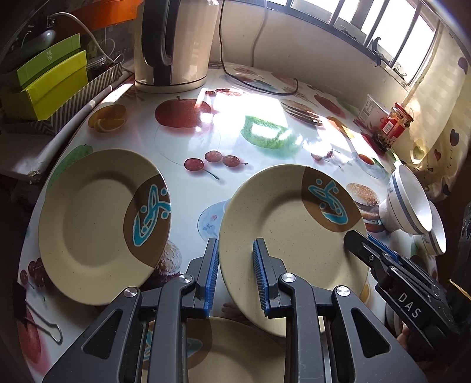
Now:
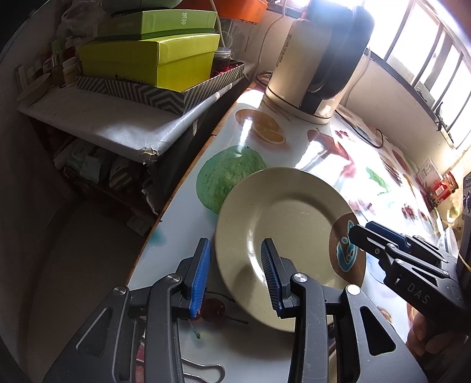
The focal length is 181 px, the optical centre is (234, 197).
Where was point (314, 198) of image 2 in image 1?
[117, 172]
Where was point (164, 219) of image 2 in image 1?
[30, 220]
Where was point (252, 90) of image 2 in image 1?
[124, 84]
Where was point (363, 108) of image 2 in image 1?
[274, 61]
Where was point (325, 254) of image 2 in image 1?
[118, 229]
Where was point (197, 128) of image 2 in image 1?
hidden
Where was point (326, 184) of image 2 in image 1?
[131, 153]
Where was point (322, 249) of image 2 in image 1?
[116, 223]
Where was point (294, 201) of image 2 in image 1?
[99, 181]
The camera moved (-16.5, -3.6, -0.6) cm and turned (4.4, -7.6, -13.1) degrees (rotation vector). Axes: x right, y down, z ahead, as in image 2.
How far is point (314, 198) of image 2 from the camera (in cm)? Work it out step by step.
In image 1: (117, 172)
Lens distortion: too large to triangulate
Estimated depth ≈ 16.8 cm
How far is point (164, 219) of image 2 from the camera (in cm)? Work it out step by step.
In image 1: (30, 220)
Lens distortion: too large to triangulate
Estimated depth ≈ 13.9 cm
